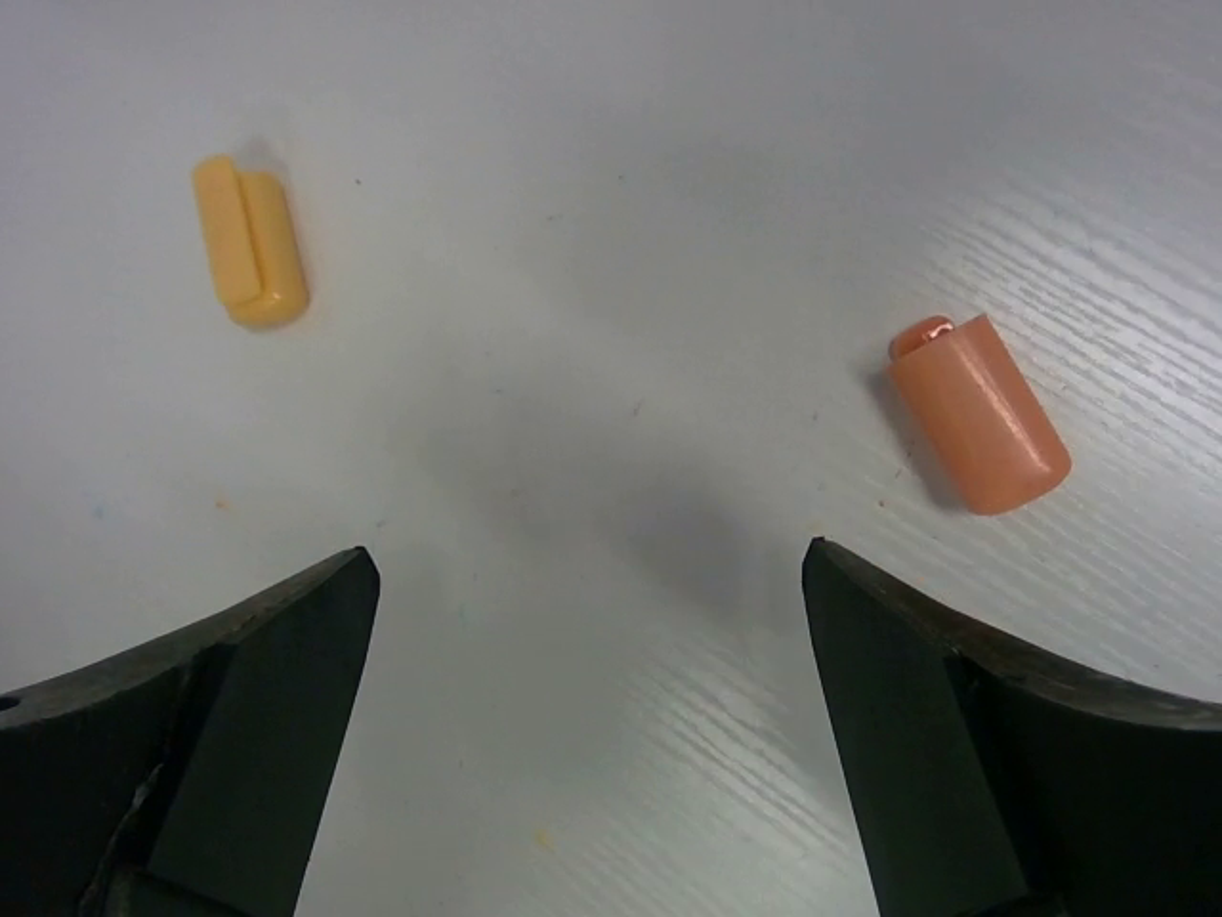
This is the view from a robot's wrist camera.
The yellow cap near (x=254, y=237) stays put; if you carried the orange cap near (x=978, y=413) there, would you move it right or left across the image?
left
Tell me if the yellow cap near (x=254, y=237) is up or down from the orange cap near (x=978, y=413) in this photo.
up
